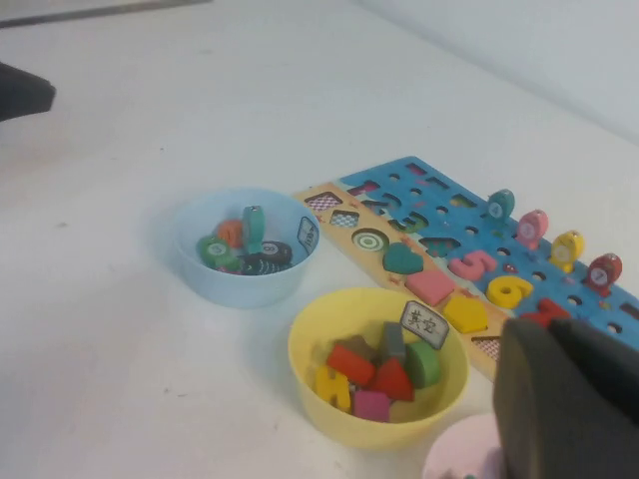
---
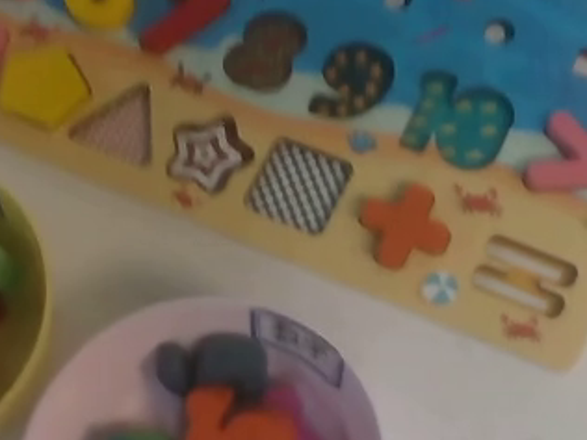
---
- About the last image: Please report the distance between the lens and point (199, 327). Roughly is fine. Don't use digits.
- three hundred ninety-five millimetres
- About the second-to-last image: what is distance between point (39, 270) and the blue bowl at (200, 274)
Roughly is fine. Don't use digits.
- one hundred thirty-seven millimetres
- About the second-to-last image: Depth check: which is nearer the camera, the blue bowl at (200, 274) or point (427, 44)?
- the blue bowl at (200, 274)
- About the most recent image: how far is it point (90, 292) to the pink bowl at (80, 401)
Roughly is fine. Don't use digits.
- fifty-seven millimetres
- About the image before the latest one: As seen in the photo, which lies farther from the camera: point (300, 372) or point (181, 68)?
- point (181, 68)
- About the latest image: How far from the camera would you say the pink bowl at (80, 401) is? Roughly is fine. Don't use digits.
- three hundred eighty-nine millimetres
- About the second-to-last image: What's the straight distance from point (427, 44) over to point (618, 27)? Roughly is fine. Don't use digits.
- three hundred twenty-two millimetres
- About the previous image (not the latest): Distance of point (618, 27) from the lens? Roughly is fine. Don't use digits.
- seven hundred seventy-four millimetres
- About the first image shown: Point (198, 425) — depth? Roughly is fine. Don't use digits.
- three hundred ninety-three millimetres
